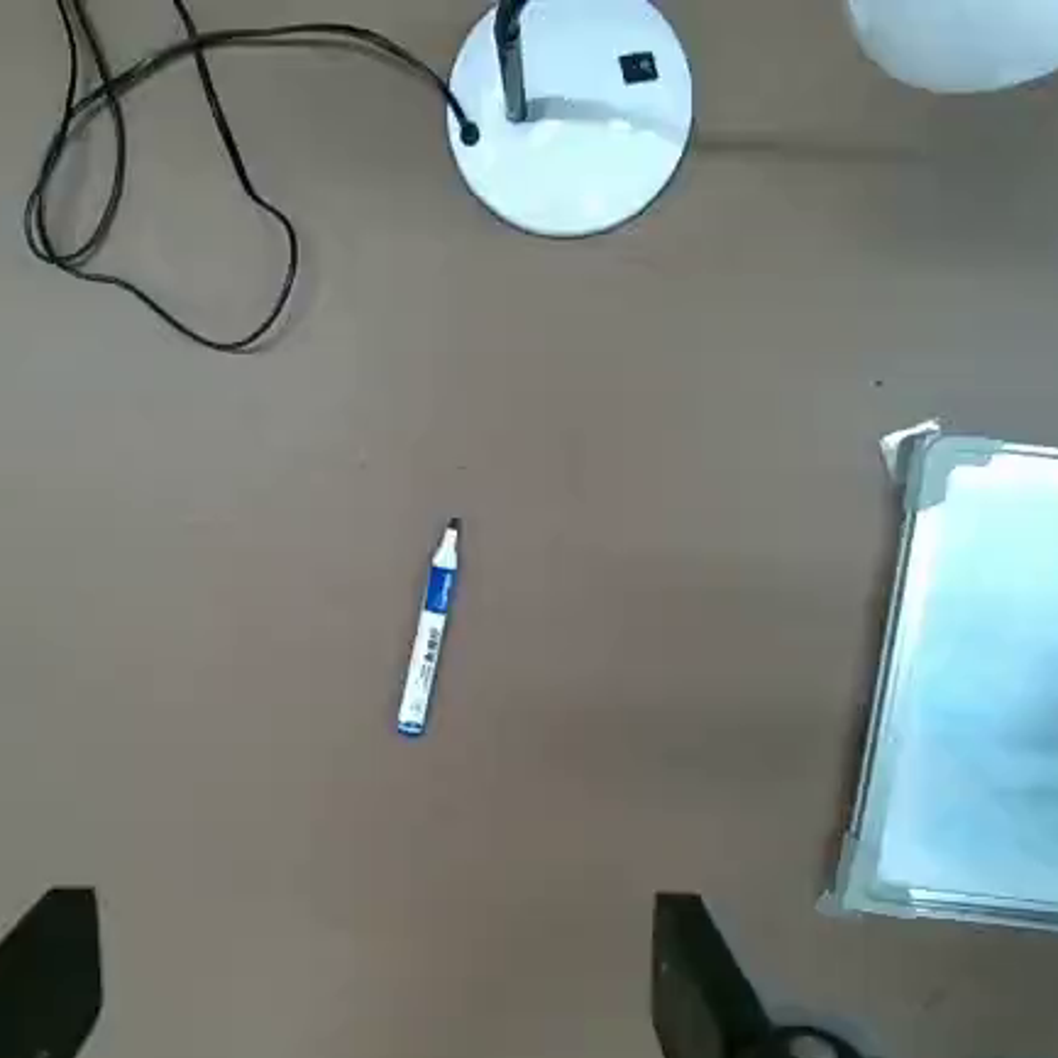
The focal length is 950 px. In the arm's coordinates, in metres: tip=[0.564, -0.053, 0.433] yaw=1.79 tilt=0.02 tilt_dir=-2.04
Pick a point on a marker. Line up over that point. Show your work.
Marker: pixel (441, 572)
Going straight down, the gripper lands at: (441, 605)
Error right in the picture ≈ -0.001 m
Error up in the picture ≈ 0.020 m
Picture right, in the arm's axes = (cos(yaw), sin(yaw)) = (cos(1.79), sin(1.79)) = (-0.217, 0.976)
Picture up, in the arm's axes = (-sin(yaw), cos(yaw)) = (-0.976, -0.217)
Move = error right × picture right + error up × picture up = -0.001 × (-0.217, 0.976) + 0.020 × (-0.976, -0.217) = (-0.019, -0.005) m
Target = tip + move = (0.564, -0.053) + (-0.019, -0.005) = (0.545, -0.058) m
Distance to move = √((-0.019)² + (-0.005)²) = 0.01965 m
Lined up to begin with (within 0.02 m)? 0.01965 < 0.02, so yes
